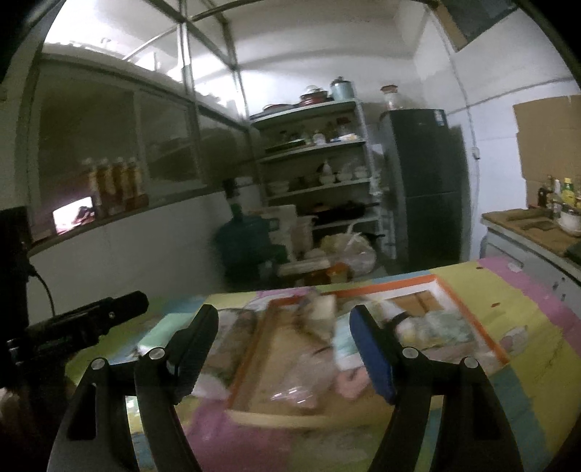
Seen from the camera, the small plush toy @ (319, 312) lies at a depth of 10.8 inches.
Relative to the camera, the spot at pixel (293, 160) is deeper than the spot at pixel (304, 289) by 62.7 inches.
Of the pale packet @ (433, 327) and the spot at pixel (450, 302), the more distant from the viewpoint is the spot at pixel (450, 302).
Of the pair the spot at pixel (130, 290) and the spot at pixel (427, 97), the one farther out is the spot at pixel (427, 97).
